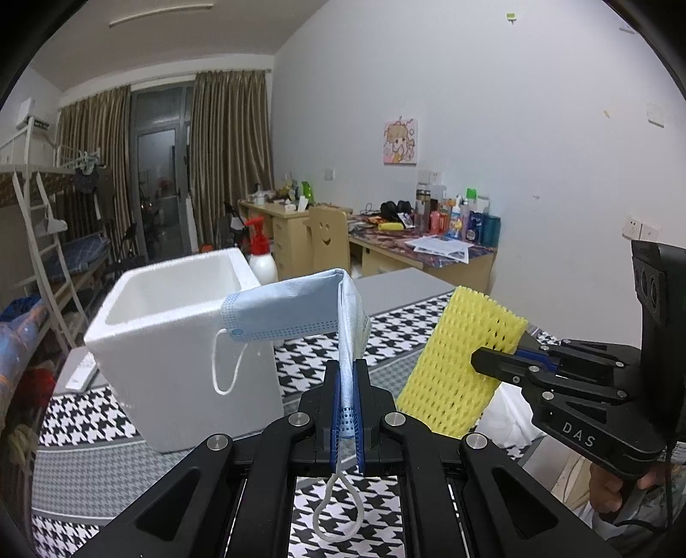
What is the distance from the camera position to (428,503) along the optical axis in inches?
1.75

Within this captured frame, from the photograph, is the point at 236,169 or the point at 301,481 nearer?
the point at 301,481

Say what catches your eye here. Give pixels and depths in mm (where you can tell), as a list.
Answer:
- face mask [296, 309]: 149 mm
- foam net [463, 365]

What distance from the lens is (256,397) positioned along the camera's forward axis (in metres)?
0.234

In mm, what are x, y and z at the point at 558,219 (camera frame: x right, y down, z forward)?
(874, -329, 784)

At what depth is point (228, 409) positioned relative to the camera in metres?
0.223

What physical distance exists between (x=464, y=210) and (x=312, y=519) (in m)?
1.264

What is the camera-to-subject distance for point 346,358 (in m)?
0.118

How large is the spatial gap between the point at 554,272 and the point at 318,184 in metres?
2.108

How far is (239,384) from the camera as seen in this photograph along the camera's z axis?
0.218 meters

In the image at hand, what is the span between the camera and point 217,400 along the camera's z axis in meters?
0.213

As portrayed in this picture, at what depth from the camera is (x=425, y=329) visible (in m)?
0.451

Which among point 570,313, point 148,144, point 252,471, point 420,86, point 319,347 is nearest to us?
point 252,471

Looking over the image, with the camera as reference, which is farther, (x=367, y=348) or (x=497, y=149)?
(x=497, y=149)

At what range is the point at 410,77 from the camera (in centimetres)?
112.9

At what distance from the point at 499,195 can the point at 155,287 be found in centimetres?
127.6

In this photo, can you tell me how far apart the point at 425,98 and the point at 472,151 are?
0.449 meters

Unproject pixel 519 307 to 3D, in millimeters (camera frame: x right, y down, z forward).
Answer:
(811, 35, 1039)
